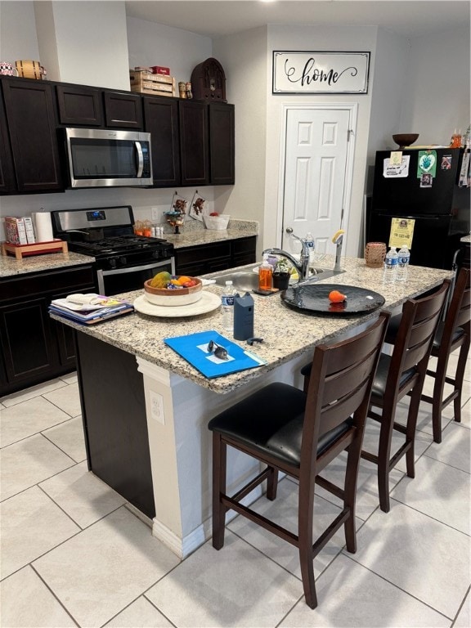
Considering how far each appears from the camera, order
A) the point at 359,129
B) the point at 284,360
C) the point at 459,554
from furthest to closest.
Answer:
the point at 359,129 > the point at 459,554 > the point at 284,360

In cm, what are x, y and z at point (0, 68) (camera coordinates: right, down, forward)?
(-159, -166, 294)

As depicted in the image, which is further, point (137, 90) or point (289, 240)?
point (289, 240)

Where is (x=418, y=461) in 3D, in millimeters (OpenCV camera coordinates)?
(1018, 822, 2414)

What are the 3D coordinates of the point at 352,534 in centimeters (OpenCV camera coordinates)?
(48, 91, 180)

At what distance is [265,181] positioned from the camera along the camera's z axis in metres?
4.43

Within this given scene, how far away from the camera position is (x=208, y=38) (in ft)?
14.6

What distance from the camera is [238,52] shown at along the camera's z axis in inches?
169

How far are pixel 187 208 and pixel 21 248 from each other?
195 cm

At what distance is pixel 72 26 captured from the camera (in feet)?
10.7

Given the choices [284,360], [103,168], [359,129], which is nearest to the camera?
[284,360]

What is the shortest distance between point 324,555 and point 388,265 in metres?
1.68

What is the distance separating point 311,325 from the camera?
1835 millimetres

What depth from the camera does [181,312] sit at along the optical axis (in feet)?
6.16

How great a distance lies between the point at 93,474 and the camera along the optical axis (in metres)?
2.31

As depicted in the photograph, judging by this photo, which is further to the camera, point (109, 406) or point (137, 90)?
point (137, 90)

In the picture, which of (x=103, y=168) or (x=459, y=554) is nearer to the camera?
(x=459, y=554)

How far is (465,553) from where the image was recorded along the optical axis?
1.83 m

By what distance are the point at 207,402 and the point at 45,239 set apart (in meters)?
2.36

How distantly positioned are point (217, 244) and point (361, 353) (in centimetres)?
304

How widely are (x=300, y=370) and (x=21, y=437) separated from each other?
69.4 inches

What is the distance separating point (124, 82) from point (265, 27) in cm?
145

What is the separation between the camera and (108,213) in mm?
3941
